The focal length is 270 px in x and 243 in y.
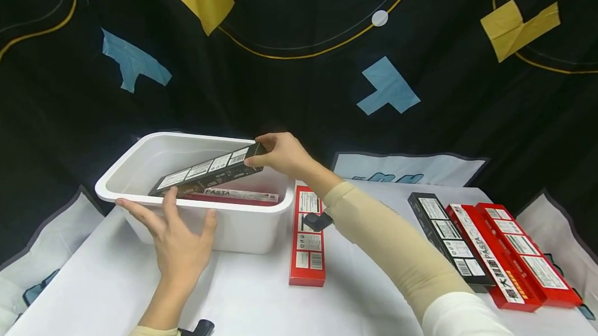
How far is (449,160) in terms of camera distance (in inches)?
29.86

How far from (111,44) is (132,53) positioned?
4.4 cm

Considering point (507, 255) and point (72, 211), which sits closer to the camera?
point (72, 211)

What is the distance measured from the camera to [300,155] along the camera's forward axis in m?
0.46

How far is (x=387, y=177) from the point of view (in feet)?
2.65

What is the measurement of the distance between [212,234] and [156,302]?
12.2 centimetres

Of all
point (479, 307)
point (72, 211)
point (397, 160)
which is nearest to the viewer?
point (479, 307)

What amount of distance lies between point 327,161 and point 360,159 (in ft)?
0.30

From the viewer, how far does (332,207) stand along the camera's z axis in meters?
0.42

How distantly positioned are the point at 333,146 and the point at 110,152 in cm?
50.9

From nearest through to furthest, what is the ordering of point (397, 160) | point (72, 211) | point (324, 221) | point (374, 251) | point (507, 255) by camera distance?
1. point (374, 251)
2. point (324, 221)
3. point (72, 211)
4. point (507, 255)
5. point (397, 160)

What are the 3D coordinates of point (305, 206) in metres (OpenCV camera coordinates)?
(0.017, 0.103, 0.656)

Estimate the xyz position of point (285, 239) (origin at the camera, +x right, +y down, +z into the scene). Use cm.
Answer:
(-3.0, 18.0, 61.5)

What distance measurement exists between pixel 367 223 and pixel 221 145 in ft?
1.17

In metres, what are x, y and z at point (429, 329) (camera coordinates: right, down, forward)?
(0.141, 0.194, 0.301)

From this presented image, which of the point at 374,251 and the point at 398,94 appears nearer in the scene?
the point at 374,251

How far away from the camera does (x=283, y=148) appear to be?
468 millimetres

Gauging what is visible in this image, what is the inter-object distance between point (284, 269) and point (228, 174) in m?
0.24

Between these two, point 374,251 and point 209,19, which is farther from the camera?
point 209,19

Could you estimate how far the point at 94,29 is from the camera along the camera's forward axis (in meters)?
0.44

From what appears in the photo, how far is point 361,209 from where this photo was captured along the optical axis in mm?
394

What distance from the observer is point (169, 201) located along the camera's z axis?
419 mm

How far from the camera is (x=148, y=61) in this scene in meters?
0.55
